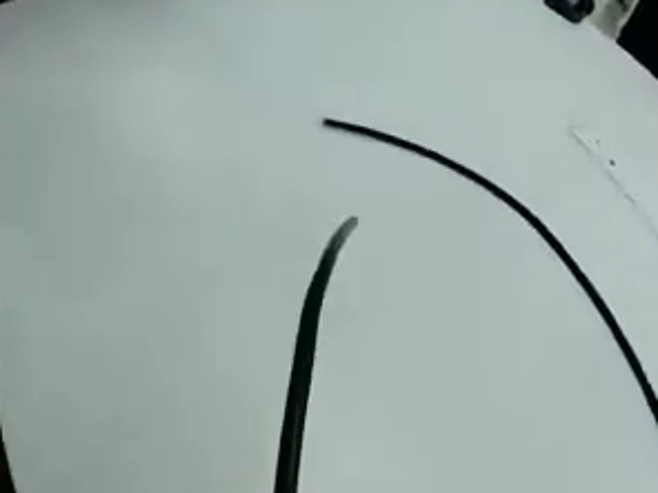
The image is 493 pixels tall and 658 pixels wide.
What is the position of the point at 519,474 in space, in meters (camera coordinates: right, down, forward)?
(0.108, 0.122, 0.223)

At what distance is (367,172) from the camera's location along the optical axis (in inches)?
13.59

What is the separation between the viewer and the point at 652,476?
23.7 cm

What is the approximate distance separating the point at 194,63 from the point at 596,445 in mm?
442

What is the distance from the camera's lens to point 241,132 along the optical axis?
34.5cm

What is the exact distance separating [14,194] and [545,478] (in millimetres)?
381

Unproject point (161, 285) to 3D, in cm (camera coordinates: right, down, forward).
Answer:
(-9.3, 2.0, 24.9)

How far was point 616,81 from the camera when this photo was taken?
688mm

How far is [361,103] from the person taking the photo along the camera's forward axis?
404 millimetres

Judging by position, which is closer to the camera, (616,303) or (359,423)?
(359,423)

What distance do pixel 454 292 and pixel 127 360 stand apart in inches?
7.84

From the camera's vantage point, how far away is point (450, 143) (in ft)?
1.299

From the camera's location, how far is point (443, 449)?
0.224 m

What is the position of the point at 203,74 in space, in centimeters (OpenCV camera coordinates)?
(-10.8, -15.6, 38.9)

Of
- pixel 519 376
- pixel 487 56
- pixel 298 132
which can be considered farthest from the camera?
pixel 487 56

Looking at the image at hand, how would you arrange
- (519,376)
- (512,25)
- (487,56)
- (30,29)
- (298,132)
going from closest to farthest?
(519,376)
(298,132)
(30,29)
(487,56)
(512,25)

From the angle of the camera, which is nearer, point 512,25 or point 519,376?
point 519,376

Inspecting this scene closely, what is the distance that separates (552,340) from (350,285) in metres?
0.144

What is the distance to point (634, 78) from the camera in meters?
0.752

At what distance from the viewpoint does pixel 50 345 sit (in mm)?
211

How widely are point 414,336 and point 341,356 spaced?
47 millimetres

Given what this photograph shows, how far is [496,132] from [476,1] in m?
0.446

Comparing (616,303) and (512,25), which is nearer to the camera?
(616,303)
